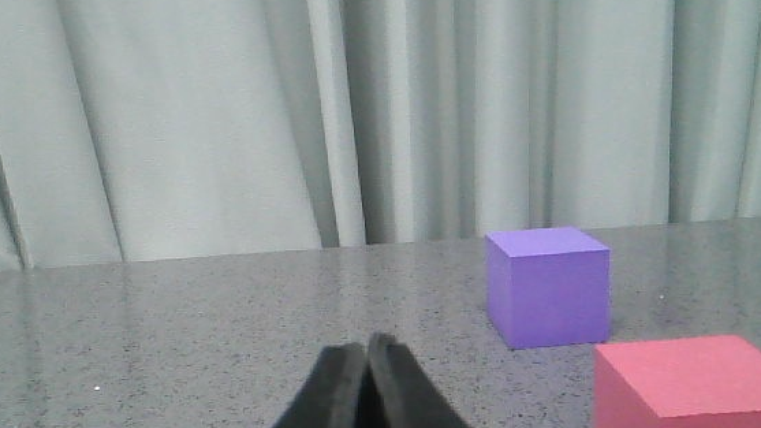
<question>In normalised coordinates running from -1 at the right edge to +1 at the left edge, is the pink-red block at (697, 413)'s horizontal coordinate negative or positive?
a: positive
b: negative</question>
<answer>b</answer>
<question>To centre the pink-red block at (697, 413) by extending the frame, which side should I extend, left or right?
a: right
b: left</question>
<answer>a</answer>
